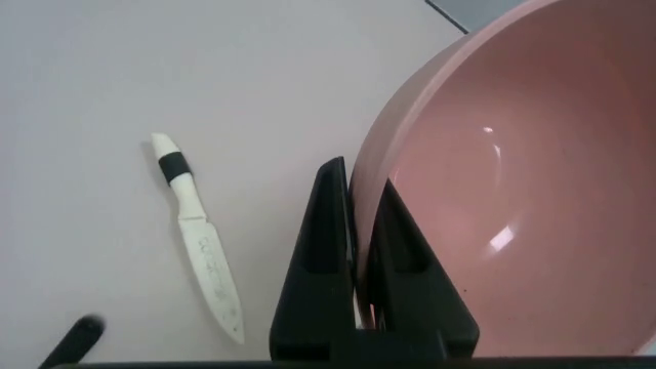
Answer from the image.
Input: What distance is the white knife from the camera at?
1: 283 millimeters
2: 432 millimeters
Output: 1: 283 millimeters
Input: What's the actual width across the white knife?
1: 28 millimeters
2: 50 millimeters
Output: 1: 28 millimeters
